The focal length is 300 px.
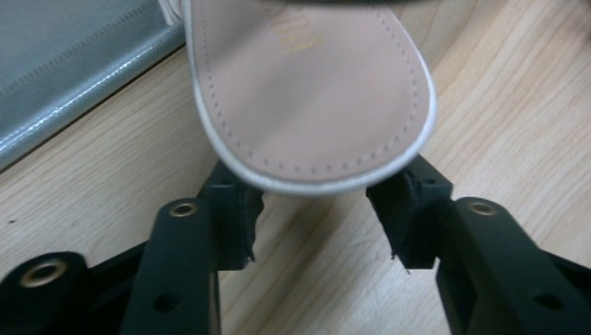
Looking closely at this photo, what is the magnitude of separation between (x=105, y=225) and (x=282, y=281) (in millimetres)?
71

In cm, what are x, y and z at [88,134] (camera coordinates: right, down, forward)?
(-8.6, -1.4, 12.5)

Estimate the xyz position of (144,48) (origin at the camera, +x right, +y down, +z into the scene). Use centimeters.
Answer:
(-6.7, -5.3, 13.2)

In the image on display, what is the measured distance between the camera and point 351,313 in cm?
11.2

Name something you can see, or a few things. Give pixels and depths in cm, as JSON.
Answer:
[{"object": "pink insole", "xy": [307, 90], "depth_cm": 7.8}]

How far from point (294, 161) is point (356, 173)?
14 mm

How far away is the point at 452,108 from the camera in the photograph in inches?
5.48

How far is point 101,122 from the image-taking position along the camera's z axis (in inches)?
4.99

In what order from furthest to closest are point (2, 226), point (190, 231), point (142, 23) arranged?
point (142, 23) > point (2, 226) > point (190, 231)

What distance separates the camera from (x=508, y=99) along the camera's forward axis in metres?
0.14

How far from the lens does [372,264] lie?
118mm

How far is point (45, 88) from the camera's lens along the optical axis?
0.409 ft

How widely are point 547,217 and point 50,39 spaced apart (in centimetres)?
22.9

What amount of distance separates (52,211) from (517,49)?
0.22 metres

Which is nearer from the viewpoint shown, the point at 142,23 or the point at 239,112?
the point at 239,112

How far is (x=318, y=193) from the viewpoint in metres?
0.07

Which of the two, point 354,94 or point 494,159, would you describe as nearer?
point 354,94

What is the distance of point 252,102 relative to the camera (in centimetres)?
7.7
